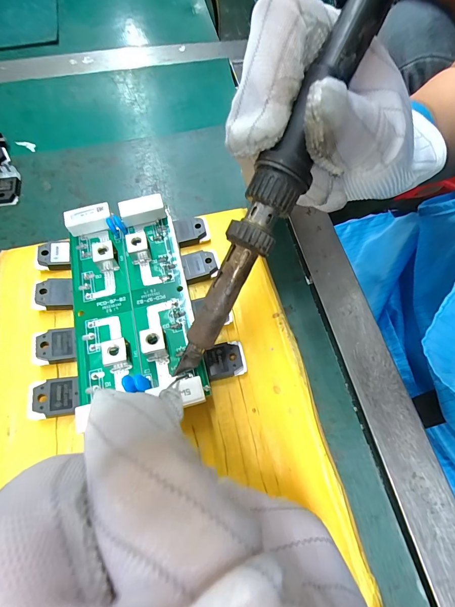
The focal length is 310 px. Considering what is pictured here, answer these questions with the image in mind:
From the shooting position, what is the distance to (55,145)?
22.2cm

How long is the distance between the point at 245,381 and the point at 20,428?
0.320 ft

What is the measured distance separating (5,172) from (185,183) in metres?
0.117

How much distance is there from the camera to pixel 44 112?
0.235 meters

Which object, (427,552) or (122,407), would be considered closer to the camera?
(122,407)

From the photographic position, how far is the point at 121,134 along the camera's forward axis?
0.225 m

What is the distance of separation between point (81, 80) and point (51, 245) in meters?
0.163

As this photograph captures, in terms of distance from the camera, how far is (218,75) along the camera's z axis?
0.822 feet

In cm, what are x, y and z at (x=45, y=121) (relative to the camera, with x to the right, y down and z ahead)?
(-13.5, -13.6, 23.2)

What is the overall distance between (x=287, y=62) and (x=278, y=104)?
1.4cm

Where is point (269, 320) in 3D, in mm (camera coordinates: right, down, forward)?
(21, 9, 154)

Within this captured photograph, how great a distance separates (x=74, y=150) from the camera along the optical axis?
0.712 feet

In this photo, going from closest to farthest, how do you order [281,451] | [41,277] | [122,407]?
[122,407] < [281,451] < [41,277]

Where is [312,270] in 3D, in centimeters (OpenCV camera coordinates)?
(4.8, -1.9, 17.7)

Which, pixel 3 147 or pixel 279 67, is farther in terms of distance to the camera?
pixel 3 147

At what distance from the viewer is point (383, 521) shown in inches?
5.18

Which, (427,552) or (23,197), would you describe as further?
(23,197)

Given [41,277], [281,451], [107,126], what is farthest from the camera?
[107,126]

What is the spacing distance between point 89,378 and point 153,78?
0.239 metres

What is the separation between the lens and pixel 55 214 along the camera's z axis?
7.76 inches

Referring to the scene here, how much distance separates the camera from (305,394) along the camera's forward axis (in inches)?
5.53

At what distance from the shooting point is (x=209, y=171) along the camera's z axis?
21.4 cm

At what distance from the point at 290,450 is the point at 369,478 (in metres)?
0.041
